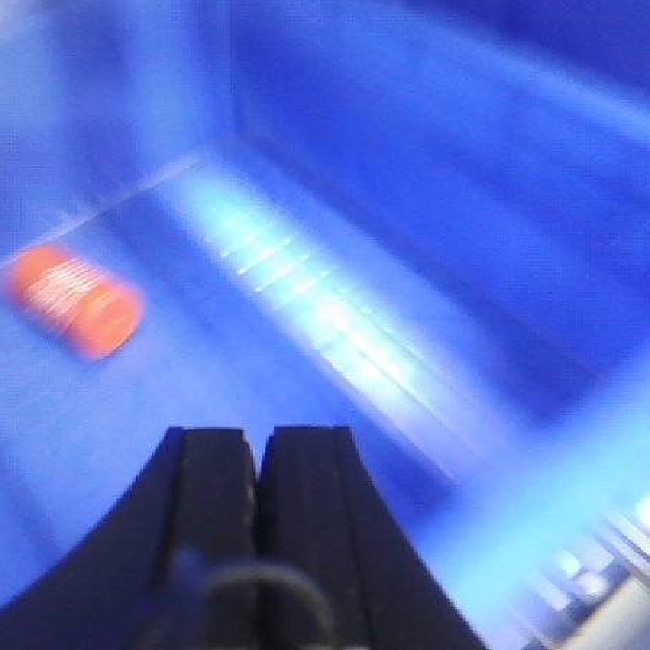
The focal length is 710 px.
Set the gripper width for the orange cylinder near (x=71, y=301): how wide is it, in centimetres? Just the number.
5.1

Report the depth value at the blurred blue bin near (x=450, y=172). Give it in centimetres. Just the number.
42.5

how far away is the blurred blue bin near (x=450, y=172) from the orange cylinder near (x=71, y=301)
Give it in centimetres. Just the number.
25.1

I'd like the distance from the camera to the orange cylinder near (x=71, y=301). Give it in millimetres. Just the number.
469

